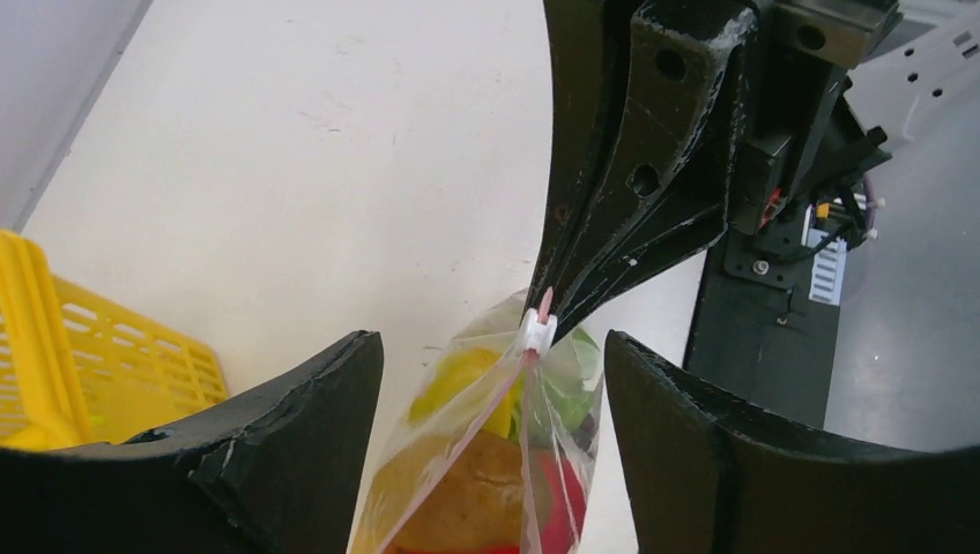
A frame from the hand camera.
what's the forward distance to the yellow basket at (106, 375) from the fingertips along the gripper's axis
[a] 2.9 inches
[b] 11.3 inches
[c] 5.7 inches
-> [a]
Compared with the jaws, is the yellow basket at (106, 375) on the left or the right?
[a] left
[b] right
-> [a]
